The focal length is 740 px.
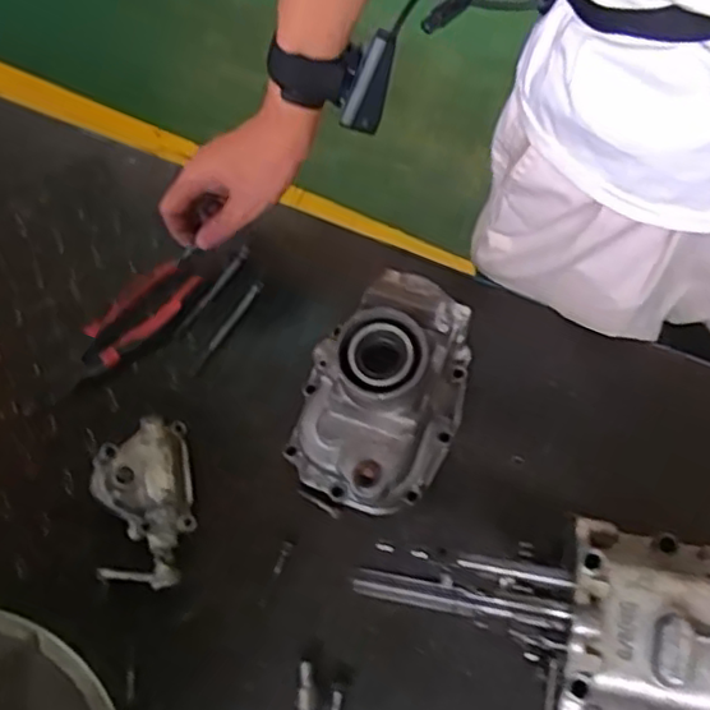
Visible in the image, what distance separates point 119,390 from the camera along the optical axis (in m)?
0.649

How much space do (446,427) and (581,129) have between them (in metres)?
0.273

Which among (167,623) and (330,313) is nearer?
(167,623)

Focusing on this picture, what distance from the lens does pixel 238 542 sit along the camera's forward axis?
623 mm

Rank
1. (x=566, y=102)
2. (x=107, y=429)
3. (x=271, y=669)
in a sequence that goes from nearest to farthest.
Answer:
(x=566, y=102)
(x=271, y=669)
(x=107, y=429)

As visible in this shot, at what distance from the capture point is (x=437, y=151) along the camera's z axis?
1479mm

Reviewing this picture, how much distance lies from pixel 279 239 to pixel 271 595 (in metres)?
0.312

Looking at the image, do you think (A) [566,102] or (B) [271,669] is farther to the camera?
(B) [271,669]

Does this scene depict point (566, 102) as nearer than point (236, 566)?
Yes

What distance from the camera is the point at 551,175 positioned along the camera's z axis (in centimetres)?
47.0

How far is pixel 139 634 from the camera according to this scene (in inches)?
23.32

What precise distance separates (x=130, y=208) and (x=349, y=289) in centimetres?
22.6

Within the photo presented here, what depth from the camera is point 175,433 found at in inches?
24.42

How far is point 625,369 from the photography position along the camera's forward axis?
0.624 metres

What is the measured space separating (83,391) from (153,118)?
4.238ft

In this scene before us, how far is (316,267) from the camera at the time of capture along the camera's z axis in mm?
689

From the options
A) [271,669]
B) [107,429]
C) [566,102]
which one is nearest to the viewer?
[566,102]

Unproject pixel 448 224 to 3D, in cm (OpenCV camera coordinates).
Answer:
(18.9, -26.3, 149.3)

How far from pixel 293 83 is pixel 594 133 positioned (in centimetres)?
21.8

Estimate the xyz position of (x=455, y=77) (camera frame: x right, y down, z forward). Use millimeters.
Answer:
(199, -552, 1473)

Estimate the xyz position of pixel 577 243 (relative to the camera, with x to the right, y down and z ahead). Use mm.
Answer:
(153, -77, 509)

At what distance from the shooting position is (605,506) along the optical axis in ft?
1.918

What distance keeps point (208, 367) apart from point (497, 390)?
10.09 inches
